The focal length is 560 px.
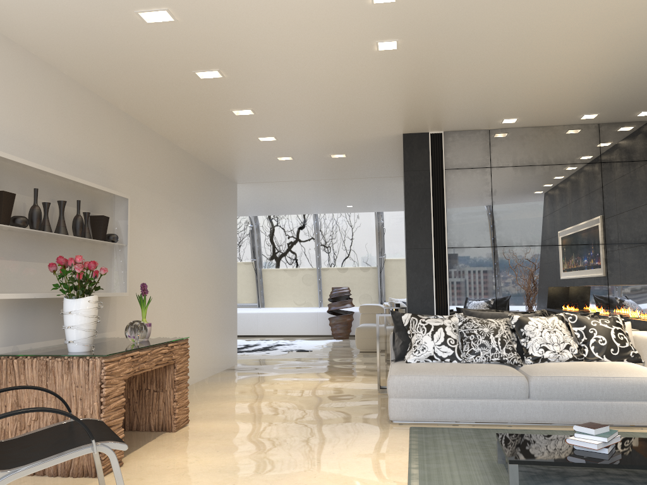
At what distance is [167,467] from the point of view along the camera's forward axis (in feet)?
12.0

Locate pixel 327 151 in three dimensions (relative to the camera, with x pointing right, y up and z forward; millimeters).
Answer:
(52, 1155, 7090)

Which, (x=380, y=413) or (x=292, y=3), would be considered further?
(x=380, y=413)

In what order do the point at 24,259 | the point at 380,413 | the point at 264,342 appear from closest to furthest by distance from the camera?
the point at 24,259, the point at 380,413, the point at 264,342

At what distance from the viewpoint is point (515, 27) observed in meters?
3.80

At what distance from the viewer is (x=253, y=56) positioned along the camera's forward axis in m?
4.21

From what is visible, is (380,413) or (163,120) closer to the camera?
(380,413)

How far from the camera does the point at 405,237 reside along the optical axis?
624cm

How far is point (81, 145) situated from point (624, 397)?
4903mm

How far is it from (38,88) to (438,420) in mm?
4084

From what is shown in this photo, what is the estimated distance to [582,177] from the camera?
602 cm

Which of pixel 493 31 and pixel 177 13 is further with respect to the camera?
pixel 493 31

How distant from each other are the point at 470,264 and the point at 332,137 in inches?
83.6

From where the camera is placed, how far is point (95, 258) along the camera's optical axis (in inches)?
179

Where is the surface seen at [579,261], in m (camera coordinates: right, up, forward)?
(2.72, -0.20, 5.95)

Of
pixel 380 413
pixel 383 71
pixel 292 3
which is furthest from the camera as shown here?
pixel 380 413

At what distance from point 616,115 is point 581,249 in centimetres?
142

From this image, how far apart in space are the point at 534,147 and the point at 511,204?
0.68m

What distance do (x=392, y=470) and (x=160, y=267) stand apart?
11.9 ft

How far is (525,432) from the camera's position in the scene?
4.37 m

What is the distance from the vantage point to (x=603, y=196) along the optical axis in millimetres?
5975

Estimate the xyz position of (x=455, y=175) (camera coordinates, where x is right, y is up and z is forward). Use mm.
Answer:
(1468, 746, 6215)

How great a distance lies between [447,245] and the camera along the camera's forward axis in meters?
6.16
